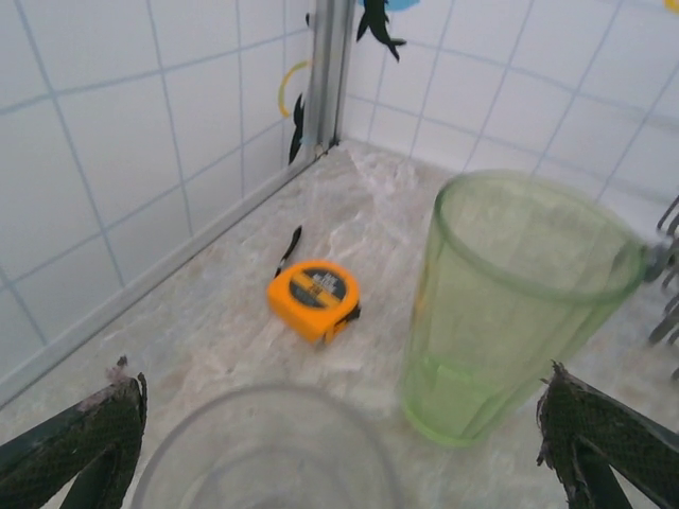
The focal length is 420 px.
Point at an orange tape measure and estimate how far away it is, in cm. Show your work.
Location: (312, 294)
Opposite edges: (282, 320), (336, 264)
Size in pixels = √((336 − 282)² + (320 − 264)²) = 78 px
Physical size ≈ 5.8 cm
Depth = focal length × physical size / size in pixels = 420 × 5.8 / 78 = 31.2 cm
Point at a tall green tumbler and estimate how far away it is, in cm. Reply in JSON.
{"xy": [528, 265], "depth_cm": 20.4}
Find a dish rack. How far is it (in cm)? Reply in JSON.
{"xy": [663, 329], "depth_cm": 31.1}
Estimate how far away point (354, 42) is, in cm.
48.8
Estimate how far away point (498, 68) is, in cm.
43.3
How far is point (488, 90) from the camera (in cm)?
45.0
